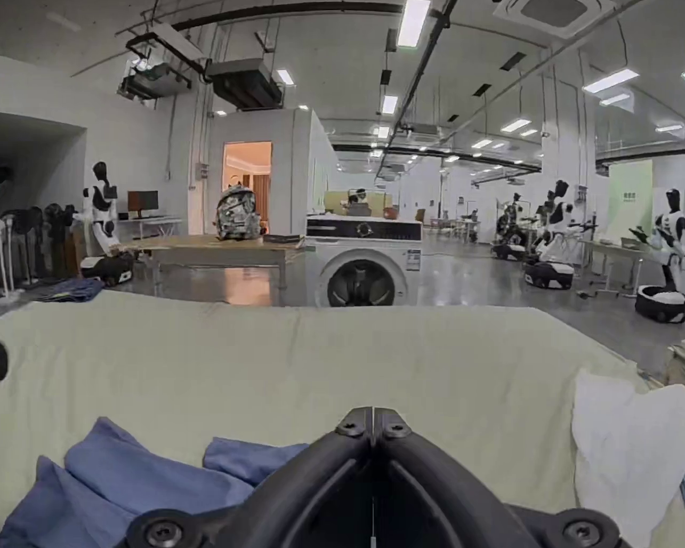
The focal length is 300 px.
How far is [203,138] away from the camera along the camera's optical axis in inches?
228.14

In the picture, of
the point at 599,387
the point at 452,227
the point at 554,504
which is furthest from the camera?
the point at 452,227

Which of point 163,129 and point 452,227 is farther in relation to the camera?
point 452,227

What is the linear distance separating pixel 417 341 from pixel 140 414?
2.028ft

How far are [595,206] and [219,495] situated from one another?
7.44m

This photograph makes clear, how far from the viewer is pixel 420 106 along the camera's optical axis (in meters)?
7.34

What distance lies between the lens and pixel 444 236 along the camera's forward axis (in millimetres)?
7000

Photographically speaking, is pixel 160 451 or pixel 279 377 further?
pixel 279 377

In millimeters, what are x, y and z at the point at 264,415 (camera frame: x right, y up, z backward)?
(-130, -225, -445)

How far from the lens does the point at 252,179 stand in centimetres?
656.5

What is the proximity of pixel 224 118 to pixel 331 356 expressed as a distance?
275.98 inches

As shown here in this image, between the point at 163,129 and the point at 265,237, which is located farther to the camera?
the point at 163,129

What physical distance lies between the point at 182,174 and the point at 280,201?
2.18 metres

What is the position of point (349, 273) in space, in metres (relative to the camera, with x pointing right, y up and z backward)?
(0.038, 0.005, -1.680)

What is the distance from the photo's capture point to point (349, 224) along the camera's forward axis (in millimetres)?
1466

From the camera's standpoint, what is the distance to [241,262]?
4.632ft

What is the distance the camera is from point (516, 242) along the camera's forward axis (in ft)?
20.29

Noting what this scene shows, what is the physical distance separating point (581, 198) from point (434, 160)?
145.18 inches

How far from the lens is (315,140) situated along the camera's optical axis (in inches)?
256.83

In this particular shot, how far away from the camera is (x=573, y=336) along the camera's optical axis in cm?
70.4

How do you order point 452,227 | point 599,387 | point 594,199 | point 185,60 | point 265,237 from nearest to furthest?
point 599,387
point 265,237
point 185,60
point 594,199
point 452,227

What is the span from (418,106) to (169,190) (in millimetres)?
6602

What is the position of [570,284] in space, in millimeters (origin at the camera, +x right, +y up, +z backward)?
(3177, -138, -3430)
